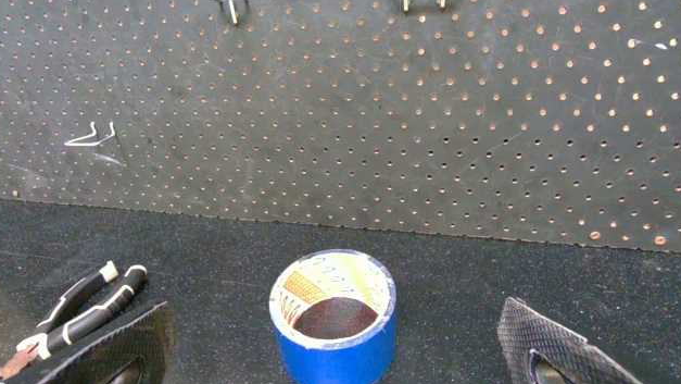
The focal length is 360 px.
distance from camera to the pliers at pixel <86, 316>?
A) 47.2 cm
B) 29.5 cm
B

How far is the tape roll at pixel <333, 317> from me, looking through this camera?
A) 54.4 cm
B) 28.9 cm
B

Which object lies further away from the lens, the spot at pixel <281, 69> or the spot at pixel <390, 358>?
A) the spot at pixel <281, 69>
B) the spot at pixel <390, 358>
A

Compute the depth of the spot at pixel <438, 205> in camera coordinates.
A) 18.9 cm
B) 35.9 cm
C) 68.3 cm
B

